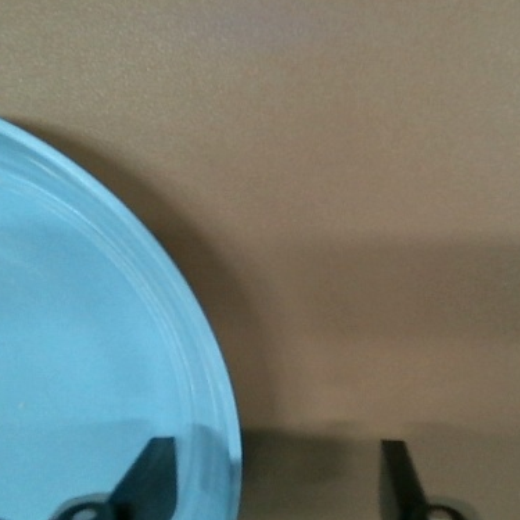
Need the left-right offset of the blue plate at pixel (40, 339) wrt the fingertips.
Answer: 72 mm to the left
